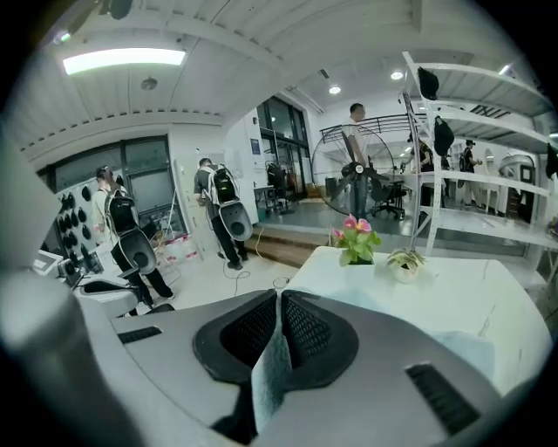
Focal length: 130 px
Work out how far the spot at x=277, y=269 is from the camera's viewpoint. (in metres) 1.61
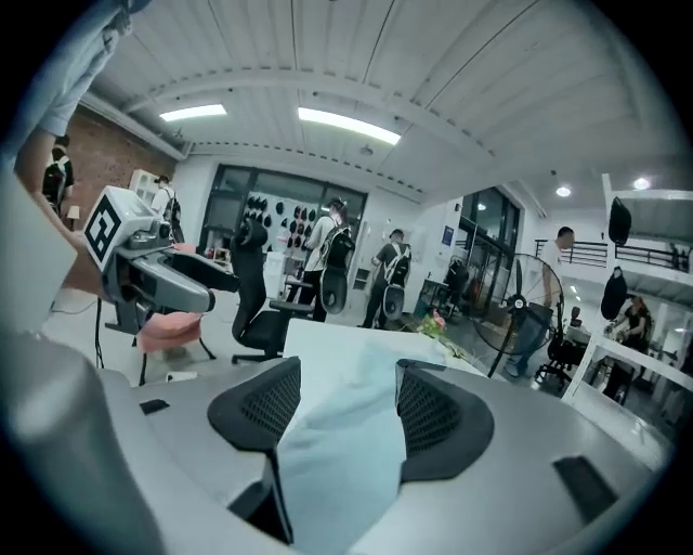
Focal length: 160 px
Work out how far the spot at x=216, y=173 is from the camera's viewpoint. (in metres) 2.77
